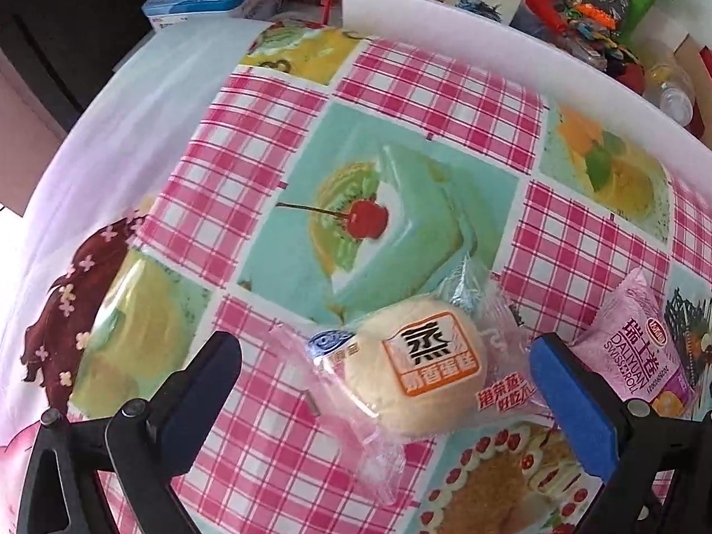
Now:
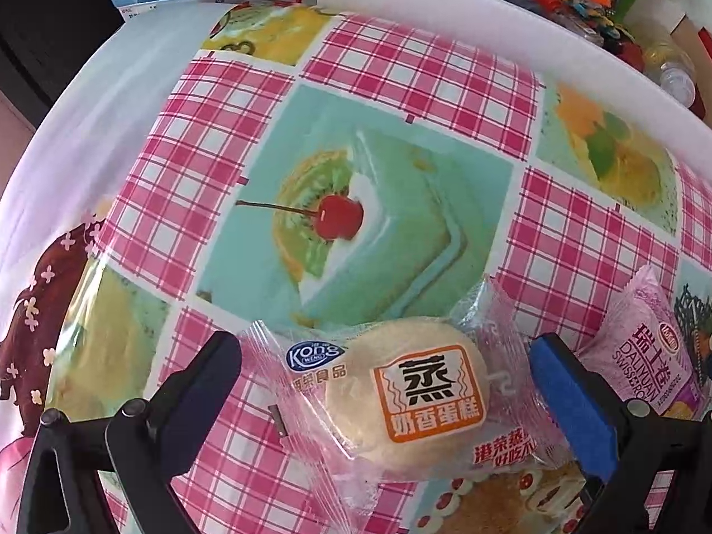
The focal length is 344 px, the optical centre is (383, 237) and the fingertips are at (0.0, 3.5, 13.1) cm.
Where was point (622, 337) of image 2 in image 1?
[613, 330]
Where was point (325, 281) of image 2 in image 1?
[354, 274]
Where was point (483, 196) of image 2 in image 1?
[492, 205]
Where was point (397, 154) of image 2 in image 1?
[418, 167]
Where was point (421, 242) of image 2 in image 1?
[437, 244]
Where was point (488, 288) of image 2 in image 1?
[494, 285]
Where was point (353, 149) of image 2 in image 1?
[380, 161]
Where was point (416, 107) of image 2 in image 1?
[435, 126]
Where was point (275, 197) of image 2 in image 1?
[311, 200]
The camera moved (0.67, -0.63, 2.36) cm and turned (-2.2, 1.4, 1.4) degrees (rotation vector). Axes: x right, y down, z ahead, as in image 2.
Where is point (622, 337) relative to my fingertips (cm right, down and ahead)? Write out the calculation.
Same point in image 1: (613, 330)
Lens distortion: too large to triangulate
Depth by eye ≈ 12.0 cm
Right of the camera ≈ 10.5 cm
Down from the camera ≈ 4.4 cm
Offset = (right, down, depth) - fingertips = (10.5, 4.4, 12.0) - (0.0, 3.5, 13.1) = (10.5, 0.9, -1.1) cm
Is that point where the fingertips would close? no
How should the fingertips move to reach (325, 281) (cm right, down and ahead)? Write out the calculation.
Same point in image 1: (354, 274)
Lens distortion: small
Without the rotation = (354, 274) rotated by (2.2, -1.4, -1.4) degrees = (346, 262)
Shift in x = 346 - 325 = 21 px
Pixels from centre = 346 - 383 = -37 px
Depth = (focal length × move right - pixels from centre × move ahead) / shift = (344 × 0.67 - (-37) × 2.36) / 21 = (230.48 - (-87.32)) / 21 = 317.8 / 21 = 15.1 cm
Right of the camera = (x - centre x) × depth / focal length = (325 - 383) × 15.1 / 344 = -2.5 cm
Down from the camera = (y - centre y) × depth / focal length = (281 - 237) × 15.1 / 344 = 1.9 cm
Offset = (right, down, depth) - fingertips = (-2.5, 1.9, 15.1) - (0.0, 3.5, 13.1) = (-2.5, -1.6, 2.0) cm
Is that point where the fingertips would close? no
